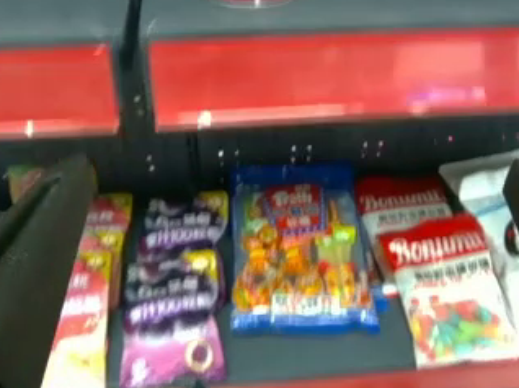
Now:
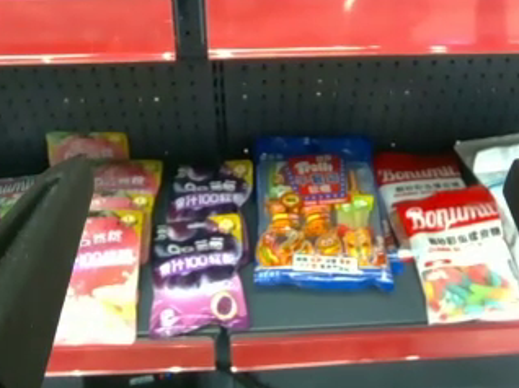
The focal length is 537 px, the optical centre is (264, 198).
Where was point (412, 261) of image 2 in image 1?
[397, 298]
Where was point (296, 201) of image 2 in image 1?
[274, 236]
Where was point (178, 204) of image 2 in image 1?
[150, 242]
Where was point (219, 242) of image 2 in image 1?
[193, 283]
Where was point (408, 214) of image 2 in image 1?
[392, 246]
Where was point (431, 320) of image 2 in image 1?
[419, 362]
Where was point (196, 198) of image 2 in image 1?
[169, 234]
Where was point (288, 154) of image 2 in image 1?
[265, 183]
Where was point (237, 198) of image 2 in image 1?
[212, 233]
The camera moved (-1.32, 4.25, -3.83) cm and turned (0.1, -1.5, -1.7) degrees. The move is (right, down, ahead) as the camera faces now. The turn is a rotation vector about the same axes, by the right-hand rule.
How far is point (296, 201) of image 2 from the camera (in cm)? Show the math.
In image 1: (274, 236)
Lens distortion: small
With the camera's turn undone = (274, 236) rotated by (-0.1, 1.5, 1.7) degrees = (287, 237)
Shift in y = 237 - 201 = 36 px
Pixels from centre = 237 - 198 = 39 px
Depth = (focal length × move down - pixels from centre × move ahead) / shift = (537 × 4.25 - 39 × (-3.83)) / 36 = (2282.25 - (-149.37)) / 36 = 2431.62 / 36 = 67.5 cm
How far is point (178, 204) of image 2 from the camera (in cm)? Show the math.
In image 1: (150, 242)
Lens distortion: small
With the camera's turn undone = (150, 242) rotated by (-0.1, 1.5, 1.7) degrees = (163, 240)
Shift in y = 240 - 204 = 36 px
Pixels from centre = 240 - 198 = 42 px
Depth = (focal length × move down - pixels from centre × move ahead) / shift = (537 × 4.25 - 42 × (-3.83)) / 36 = (2282.25 - (-160.86)) / 36 = 2443.11 / 36 = 67.9 cm
